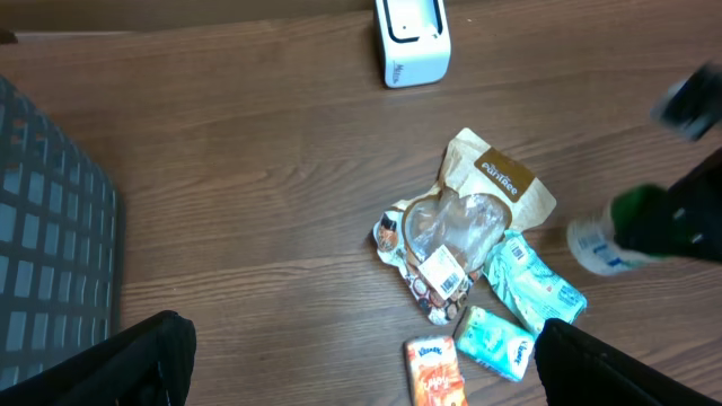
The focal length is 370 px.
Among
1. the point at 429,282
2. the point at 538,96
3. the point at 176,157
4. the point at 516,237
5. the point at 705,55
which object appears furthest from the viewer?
the point at 705,55

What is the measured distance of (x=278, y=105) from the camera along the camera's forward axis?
50.9 cm

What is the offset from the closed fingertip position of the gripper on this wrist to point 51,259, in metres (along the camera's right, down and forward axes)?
(-0.249, 0.011, 0.196)

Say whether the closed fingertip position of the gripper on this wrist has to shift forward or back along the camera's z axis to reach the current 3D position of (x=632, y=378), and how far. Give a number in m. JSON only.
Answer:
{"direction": "back", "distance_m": 0.031}

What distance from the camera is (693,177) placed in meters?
0.266

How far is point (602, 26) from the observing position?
57.5 centimetres

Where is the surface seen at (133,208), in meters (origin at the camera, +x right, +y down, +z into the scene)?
(-0.285, 0.005, 0.454)

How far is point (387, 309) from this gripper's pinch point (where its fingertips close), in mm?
342

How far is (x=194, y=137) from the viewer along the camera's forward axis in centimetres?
48.9

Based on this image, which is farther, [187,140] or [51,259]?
[187,140]

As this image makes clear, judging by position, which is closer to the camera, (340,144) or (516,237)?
(516,237)

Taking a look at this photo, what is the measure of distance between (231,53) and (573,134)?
50.3cm

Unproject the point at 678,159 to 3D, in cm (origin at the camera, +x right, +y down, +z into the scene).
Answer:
(43.7, -6.2, 50.1)

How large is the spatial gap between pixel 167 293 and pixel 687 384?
599 millimetres

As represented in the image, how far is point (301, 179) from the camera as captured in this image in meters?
0.474

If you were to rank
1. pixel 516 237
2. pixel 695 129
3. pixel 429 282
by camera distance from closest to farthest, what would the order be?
pixel 695 129, pixel 429 282, pixel 516 237

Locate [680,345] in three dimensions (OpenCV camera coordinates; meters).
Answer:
(0.370, 0.165, 0.421)

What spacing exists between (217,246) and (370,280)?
0.189m

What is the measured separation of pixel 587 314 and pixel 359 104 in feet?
1.283

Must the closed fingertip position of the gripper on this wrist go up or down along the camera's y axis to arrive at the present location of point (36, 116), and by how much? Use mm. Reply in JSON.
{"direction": "up", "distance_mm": 105}

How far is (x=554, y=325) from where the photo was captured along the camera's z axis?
0.089m

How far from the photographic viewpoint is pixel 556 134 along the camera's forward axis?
1.666 feet

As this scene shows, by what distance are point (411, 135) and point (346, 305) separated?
0.782 feet

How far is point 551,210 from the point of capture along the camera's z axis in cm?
46.5

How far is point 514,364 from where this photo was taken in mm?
384

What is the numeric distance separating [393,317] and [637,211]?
26.1 cm

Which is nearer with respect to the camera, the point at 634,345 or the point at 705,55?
the point at 634,345
